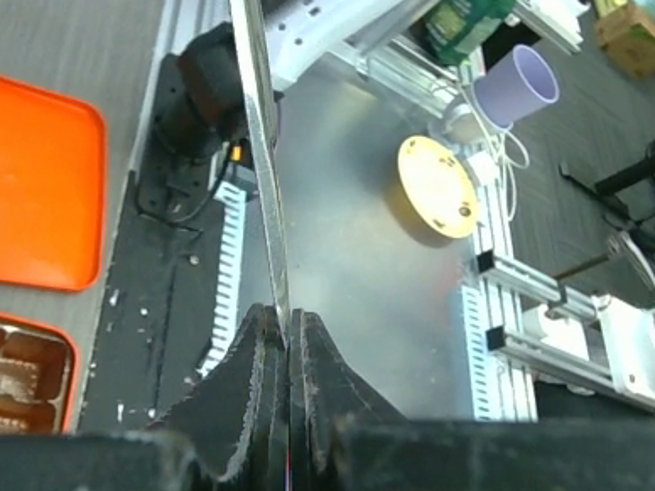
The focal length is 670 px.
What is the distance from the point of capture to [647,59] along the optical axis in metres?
4.308

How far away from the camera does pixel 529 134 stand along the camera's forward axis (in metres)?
3.135

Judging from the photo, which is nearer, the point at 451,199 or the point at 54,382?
the point at 54,382

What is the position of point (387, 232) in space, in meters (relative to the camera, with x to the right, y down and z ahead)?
(0.073, -0.017, 0.823)

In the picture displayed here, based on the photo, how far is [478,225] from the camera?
3.143ft

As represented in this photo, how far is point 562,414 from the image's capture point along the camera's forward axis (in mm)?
928

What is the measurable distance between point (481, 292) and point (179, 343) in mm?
467

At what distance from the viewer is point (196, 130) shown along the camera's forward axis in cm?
60.8

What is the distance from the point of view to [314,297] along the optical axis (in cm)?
70.0

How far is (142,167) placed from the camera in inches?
24.15

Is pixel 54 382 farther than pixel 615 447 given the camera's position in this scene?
Yes

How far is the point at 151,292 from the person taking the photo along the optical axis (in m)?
0.575

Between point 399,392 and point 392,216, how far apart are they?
0.744 feet

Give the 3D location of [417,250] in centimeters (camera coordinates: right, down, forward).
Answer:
(11.4, 0.6, 84.7)

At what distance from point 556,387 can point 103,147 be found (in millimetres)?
692

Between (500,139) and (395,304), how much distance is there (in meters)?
0.395

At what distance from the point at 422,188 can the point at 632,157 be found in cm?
341.9

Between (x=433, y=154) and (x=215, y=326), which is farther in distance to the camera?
(x=433, y=154)

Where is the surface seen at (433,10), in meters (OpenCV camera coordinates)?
(0.164, -0.366, 1.031)

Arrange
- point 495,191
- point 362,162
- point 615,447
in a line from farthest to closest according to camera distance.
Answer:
1. point 495,191
2. point 362,162
3. point 615,447

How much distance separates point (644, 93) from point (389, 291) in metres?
4.433

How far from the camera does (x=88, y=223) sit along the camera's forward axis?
1.835 ft

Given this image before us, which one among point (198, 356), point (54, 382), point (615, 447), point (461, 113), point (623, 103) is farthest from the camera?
point (623, 103)
